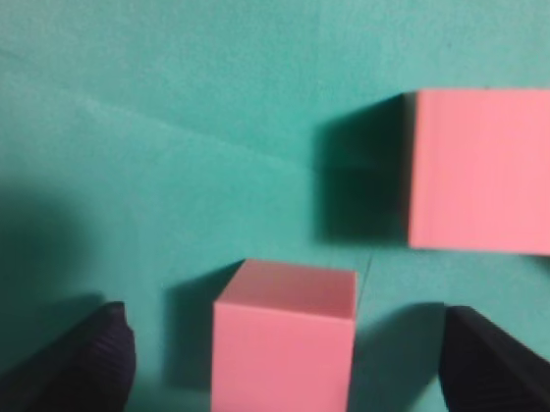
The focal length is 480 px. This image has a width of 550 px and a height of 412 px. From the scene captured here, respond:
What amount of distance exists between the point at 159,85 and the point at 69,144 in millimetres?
32

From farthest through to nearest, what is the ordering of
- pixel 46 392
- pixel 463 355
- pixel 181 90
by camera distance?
pixel 181 90, pixel 463 355, pixel 46 392

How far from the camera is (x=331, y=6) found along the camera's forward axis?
0.384 ft

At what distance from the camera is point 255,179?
0.13m

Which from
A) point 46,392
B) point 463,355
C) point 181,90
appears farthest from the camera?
point 181,90

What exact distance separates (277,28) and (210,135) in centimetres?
3.3

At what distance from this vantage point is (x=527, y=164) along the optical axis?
88mm

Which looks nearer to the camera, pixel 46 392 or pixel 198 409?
pixel 46 392

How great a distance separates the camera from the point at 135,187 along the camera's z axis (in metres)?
0.14

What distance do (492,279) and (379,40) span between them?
0.07 meters

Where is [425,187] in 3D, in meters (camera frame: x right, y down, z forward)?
(0.029, -0.004, 0.092)

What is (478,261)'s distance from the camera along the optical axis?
0.12 m

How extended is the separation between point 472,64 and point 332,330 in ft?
0.23

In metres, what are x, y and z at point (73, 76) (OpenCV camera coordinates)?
(-0.056, -0.036, 0.136)

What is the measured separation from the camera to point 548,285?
12.1 cm

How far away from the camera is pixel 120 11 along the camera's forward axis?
12.9 cm

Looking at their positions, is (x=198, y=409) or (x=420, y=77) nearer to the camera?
(x=420, y=77)

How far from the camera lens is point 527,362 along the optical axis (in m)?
0.09

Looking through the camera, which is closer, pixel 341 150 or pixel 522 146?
pixel 522 146

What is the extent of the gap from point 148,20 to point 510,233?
10.2cm

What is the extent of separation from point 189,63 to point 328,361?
8.2 centimetres

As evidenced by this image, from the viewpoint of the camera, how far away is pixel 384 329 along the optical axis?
13.2 cm

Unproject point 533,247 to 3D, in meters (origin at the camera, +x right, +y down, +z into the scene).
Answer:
(0.049, 0.008, 0.091)
